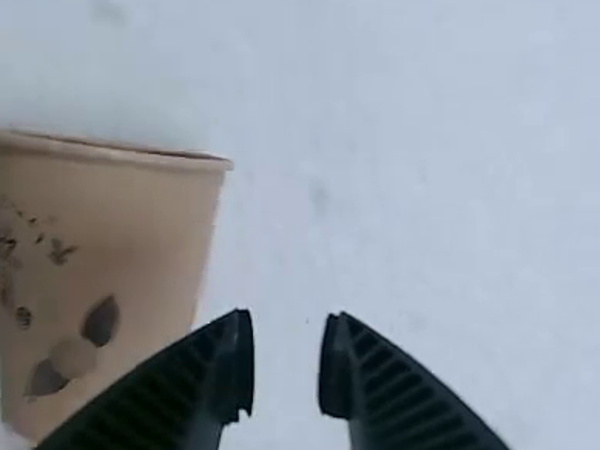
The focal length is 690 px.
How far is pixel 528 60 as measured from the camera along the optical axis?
0.821 feet

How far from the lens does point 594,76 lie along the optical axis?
0.820 feet

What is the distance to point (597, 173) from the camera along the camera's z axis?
0.249m

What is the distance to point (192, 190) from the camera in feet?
0.628

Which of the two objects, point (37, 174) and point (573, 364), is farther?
point (573, 364)

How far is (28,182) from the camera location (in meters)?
0.181

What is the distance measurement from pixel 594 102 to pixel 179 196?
154 millimetres

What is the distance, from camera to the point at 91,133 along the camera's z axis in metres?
0.250

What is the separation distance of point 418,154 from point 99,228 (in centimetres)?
11.9

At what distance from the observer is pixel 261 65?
25.1cm

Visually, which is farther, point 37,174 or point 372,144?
point 372,144

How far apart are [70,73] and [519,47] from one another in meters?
0.160

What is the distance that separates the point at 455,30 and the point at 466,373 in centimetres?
12.3

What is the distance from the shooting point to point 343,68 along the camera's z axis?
251mm

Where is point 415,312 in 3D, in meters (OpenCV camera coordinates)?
(0.041, 0.031, 0.248)

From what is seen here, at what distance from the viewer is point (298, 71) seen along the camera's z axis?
0.251 meters

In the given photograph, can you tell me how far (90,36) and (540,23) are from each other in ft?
0.525

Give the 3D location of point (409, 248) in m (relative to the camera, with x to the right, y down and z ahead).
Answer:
(0.039, 0.009, 0.248)

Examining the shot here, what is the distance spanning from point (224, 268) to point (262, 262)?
1.4cm

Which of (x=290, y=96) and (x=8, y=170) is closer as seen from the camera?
(x=8, y=170)

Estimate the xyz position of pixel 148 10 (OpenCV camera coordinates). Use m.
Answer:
(-0.054, -0.077, 0.252)
